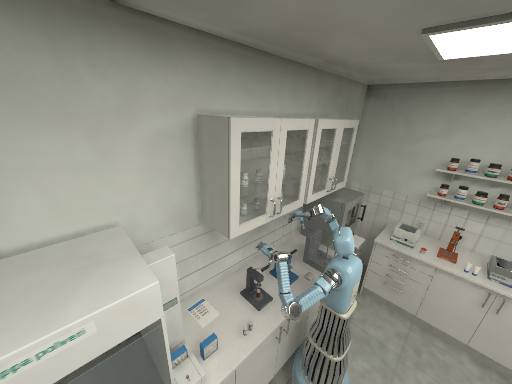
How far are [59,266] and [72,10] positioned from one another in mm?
981

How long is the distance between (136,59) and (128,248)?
87.2 cm

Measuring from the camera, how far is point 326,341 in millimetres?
1555

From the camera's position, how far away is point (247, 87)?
1.468 m

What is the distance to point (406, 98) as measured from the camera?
254.5cm

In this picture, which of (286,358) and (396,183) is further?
(396,183)

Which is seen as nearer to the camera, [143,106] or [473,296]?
[143,106]

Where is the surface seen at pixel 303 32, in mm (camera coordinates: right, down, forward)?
(249, -837, 1106)

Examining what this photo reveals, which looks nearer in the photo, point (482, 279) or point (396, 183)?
point (482, 279)

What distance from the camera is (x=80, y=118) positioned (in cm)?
90.9

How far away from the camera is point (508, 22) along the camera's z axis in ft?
2.718

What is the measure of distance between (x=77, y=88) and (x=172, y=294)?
105.3 cm

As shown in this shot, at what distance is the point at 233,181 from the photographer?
3.895ft

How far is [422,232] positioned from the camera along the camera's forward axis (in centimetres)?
272.4

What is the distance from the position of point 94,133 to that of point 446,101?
3206 millimetres

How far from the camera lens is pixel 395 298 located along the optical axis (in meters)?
2.587

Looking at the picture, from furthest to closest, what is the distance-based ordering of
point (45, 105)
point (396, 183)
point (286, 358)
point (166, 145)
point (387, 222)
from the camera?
1. point (387, 222)
2. point (396, 183)
3. point (286, 358)
4. point (166, 145)
5. point (45, 105)

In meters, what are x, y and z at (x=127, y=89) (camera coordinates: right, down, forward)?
(-0.607, -0.484, 0.995)

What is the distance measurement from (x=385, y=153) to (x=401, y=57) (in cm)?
159.8

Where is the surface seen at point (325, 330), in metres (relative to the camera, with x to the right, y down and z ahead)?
(0.516, 1.029, 1.565)

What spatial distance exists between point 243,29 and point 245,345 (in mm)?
1845

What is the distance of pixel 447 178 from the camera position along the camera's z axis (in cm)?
243.7

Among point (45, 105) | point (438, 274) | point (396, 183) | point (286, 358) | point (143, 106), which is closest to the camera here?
point (45, 105)
